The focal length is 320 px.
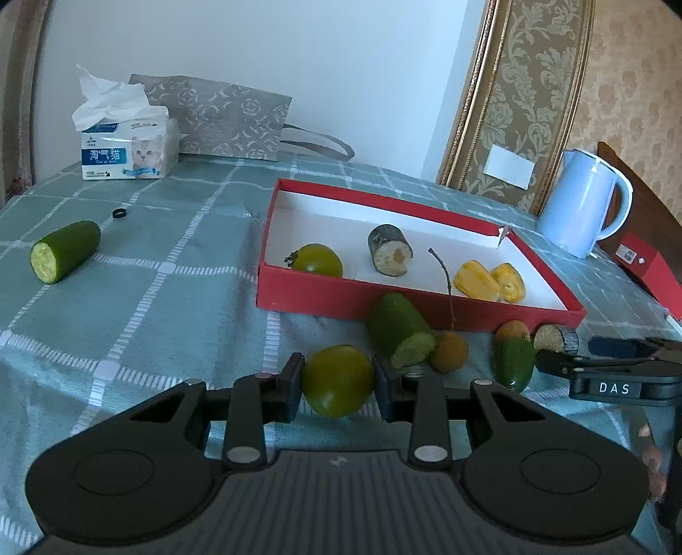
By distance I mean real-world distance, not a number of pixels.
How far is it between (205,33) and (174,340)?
79.1 cm

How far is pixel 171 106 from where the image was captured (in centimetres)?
39.7

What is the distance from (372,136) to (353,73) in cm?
17.8

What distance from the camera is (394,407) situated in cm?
9.7

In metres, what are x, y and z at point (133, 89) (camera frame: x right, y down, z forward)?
(-0.261, -0.248, 0.286)

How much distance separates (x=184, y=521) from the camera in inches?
1.53

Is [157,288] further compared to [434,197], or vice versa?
[434,197]

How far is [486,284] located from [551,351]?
8.6 cm

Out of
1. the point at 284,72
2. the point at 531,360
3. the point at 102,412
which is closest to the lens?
the point at 102,412

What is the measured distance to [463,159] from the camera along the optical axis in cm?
73.6

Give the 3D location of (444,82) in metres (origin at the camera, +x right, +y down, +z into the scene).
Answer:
(0.285, -0.543, 0.701)

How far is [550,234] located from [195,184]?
27.13 inches

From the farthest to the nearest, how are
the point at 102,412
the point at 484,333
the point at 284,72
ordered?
the point at 284,72 → the point at 484,333 → the point at 102,412

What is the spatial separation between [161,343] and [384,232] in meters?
0.197

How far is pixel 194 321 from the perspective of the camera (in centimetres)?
17.9

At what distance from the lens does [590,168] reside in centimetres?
49.0

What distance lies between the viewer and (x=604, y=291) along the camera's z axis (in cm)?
43.1

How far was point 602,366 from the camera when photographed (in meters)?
0.148

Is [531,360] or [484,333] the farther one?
[484,333]

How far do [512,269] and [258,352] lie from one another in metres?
0.261

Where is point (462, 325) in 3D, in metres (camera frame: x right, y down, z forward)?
(0.094, 0.031, 0.228)

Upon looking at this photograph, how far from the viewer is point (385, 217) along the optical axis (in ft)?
1.217

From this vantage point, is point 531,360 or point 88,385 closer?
point 88,385
